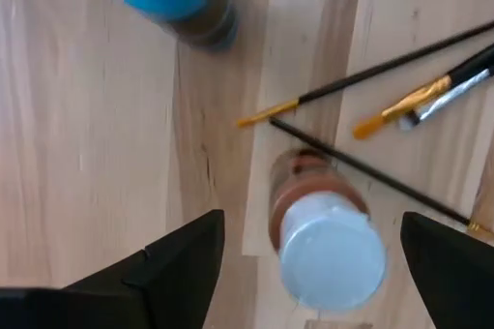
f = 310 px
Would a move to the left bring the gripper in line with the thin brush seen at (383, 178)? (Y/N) N.
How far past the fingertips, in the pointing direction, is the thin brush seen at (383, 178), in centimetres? 7cm.
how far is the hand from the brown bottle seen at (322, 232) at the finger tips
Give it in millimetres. 32mm.
